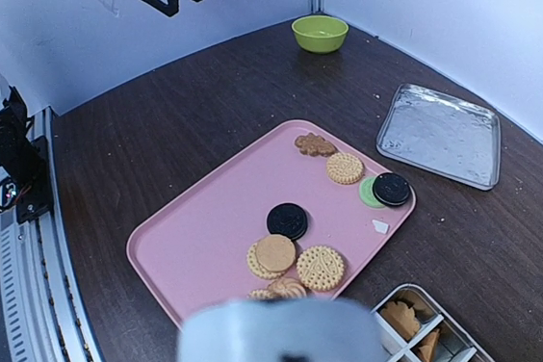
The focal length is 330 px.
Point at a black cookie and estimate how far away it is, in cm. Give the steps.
Position in the image: (286, 220)
Opposite edges: (269, 214), (307, 226)
Apparent span = √((307 − 269)² + (226 − 214)²) = 40 px
Physical span ≈ 4.6 cm
Depth = focal length × physical span / apparent span = 330 × 4.6 / 40 = 37.9 cm
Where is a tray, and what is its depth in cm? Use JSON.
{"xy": [457, 350], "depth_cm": 25.2}
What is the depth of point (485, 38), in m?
0.490
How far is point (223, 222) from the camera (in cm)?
37.5
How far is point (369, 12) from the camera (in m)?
0.695
